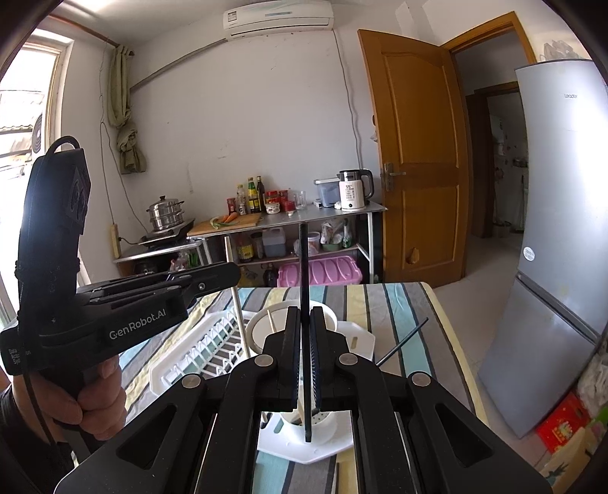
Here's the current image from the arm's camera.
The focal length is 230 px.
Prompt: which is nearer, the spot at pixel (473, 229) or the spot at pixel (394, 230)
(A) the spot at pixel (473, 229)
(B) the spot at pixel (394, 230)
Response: B

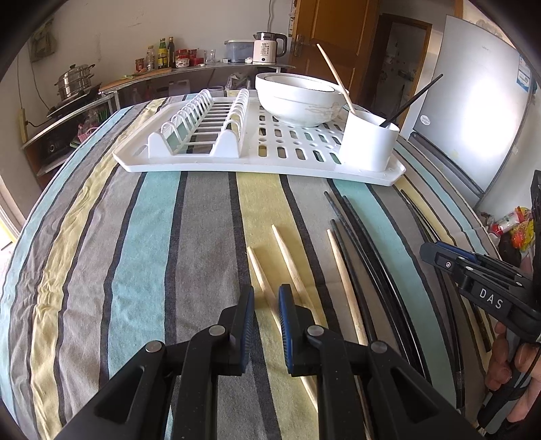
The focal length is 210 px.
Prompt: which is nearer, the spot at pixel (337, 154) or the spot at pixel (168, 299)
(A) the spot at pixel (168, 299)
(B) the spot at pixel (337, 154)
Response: A

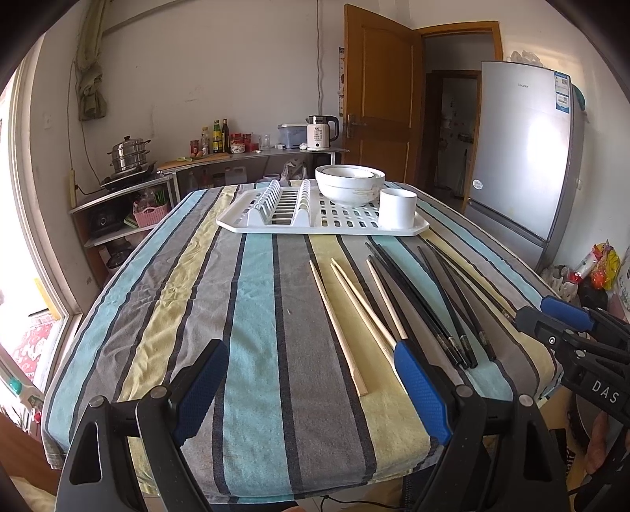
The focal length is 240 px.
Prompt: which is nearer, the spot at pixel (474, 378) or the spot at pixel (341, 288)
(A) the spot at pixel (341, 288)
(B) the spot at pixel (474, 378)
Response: B

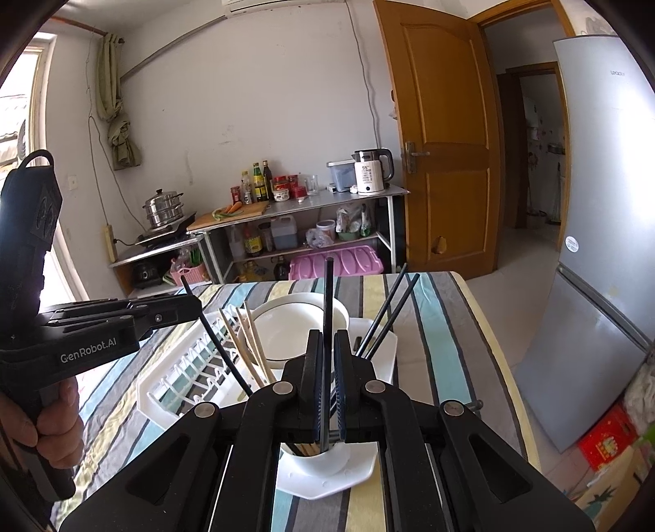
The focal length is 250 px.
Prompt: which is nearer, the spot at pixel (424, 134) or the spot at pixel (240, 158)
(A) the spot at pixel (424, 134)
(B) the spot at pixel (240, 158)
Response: A

